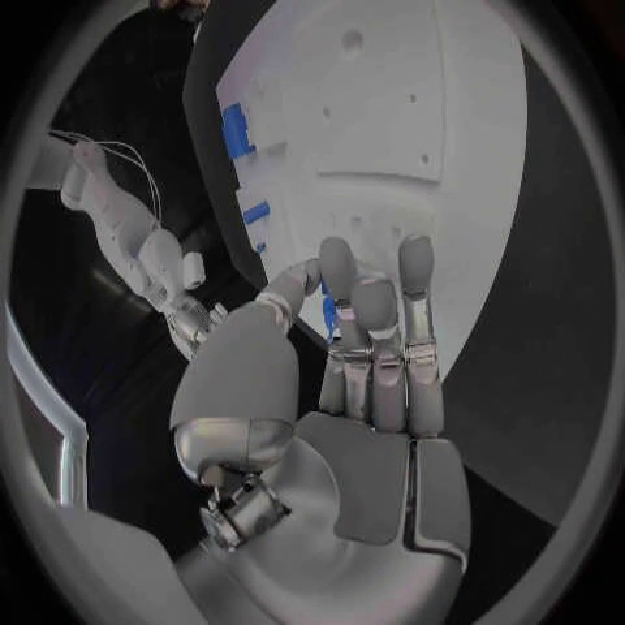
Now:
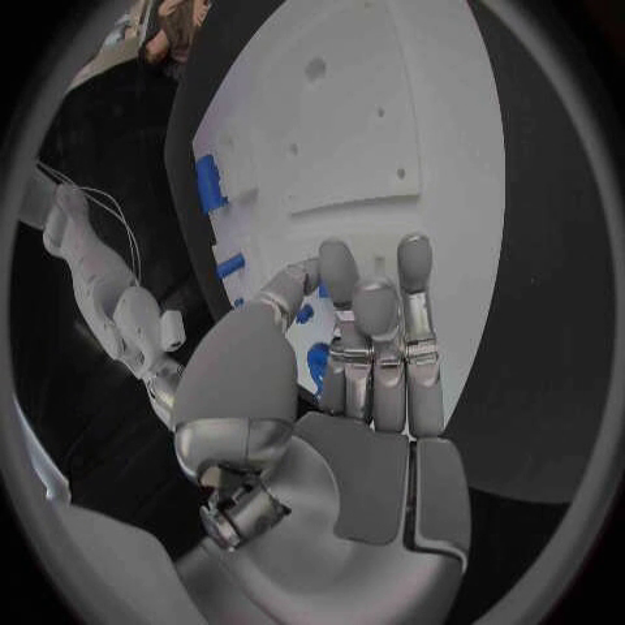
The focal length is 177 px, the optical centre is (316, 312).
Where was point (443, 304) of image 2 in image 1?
[448, 283]
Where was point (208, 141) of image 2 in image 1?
[236, 89]
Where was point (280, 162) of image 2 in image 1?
[311, 122]
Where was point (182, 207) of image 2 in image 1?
[205, 151]
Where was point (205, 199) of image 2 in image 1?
[230, 145]
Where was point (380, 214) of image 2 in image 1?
[402, 190]
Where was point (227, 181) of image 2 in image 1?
[255, 131]
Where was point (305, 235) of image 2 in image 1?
[330, 194]
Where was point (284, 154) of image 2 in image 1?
[315, 116]
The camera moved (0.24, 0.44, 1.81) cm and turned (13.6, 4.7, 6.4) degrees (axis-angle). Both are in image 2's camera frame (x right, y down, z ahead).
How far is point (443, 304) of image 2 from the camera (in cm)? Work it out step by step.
Match in image 1: (448, 283)
Lens distortion: too large to triangulate
Depth ≈ 10.4 cm
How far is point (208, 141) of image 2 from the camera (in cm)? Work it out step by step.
Match in image 1: (236, 89)
Lens distortion: too large to triangulate
Depth ≈ 18.5 cm
